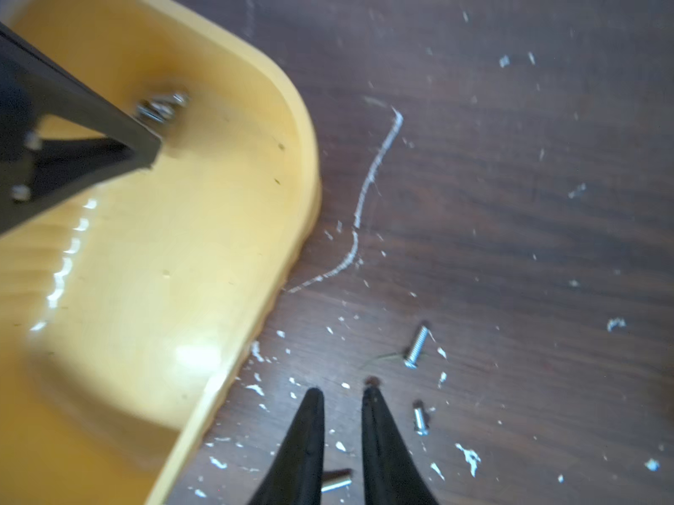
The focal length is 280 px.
For alignment with the screw located at (x=423, y=332), is a left correction of the hand required?
A. Yes
B. No
=> B
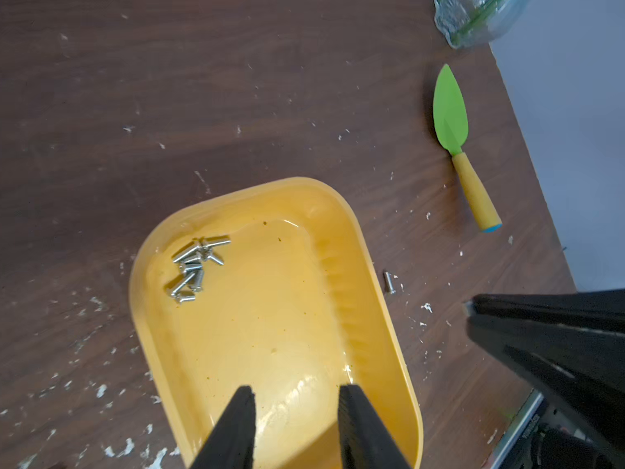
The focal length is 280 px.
For alignment with the screw located at (x=190, y=274), is a left correction of the hand required?
A. Yes
B. No
=> A
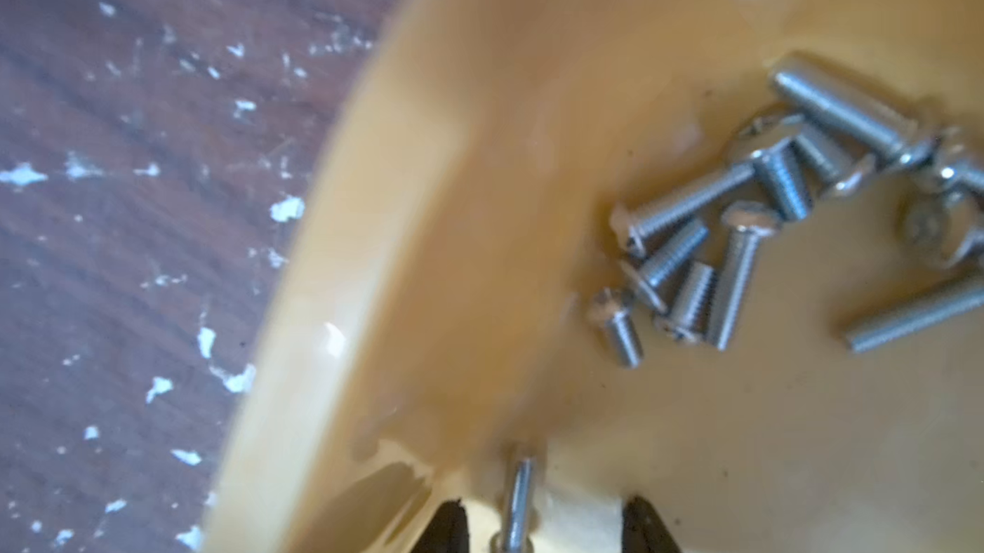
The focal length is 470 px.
For alignment with the longer screw located at (x=839, y=104), is a left correction of the hand required?
A. No
B. Yes
=> A
